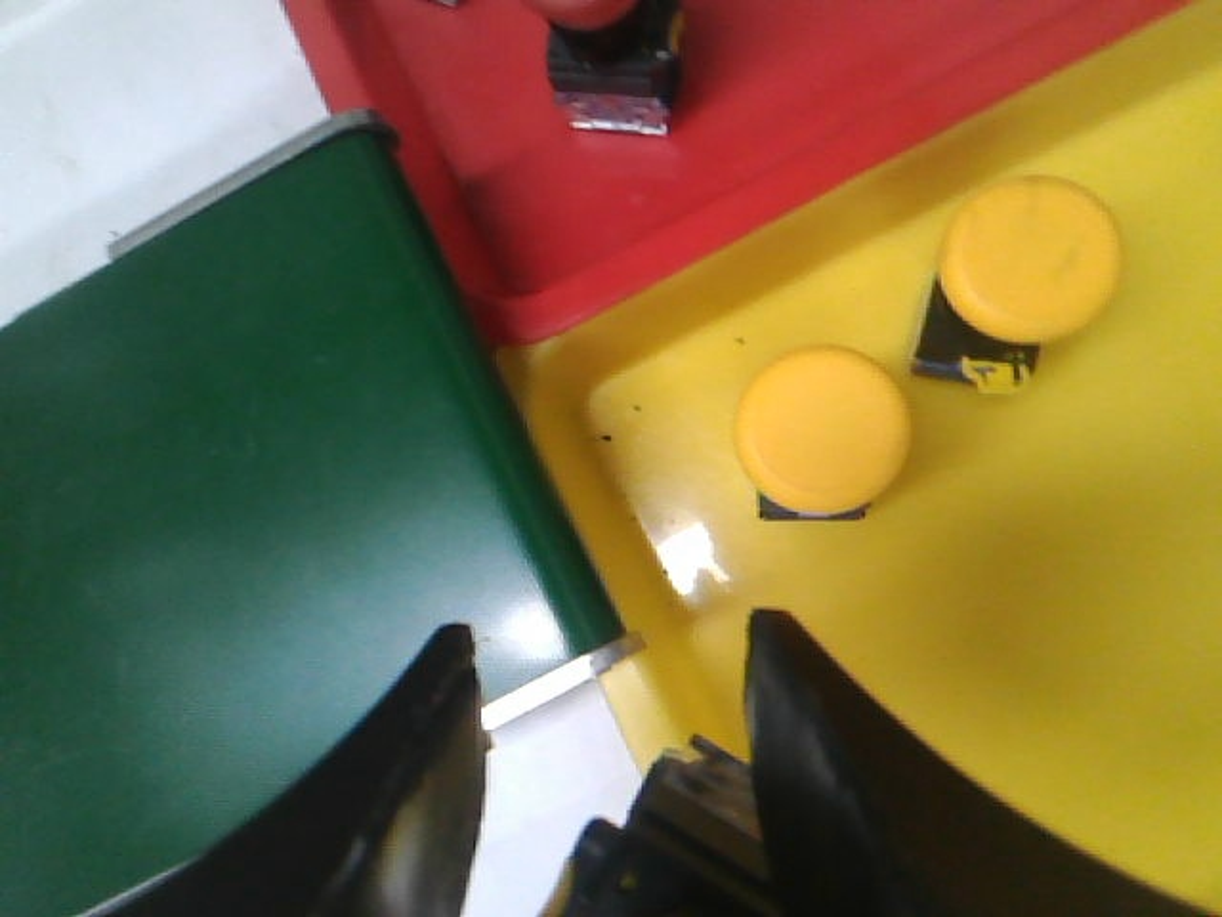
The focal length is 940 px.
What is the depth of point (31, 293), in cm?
33.6
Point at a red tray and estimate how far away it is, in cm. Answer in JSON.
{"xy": [558, 220], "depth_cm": 30.1}
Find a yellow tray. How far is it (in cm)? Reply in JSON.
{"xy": [1024, 597], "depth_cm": 26.9}
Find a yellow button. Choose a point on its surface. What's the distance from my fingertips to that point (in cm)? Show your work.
Where the fingertips would meet: pixel (629, 694), depth ≈ 11.7 cm
Yellow button: pixel (1028, 268), depth ≈ 20.7 cm
Ahead = object depth - fingertip depth = 20.7 - 11.7 = 9.0 cm
Right of the fingertips ≈ 8.9 cm
Down from the fingertips ≈ -6.9 cm
Straight-line distance = sqrt(ahead^2 + right^2 + down^2) = sqrt(9.0^2 + 8.9^2 + (-6.9)^2) = 14.4 cm
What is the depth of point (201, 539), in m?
0.236
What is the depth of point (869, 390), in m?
0.206
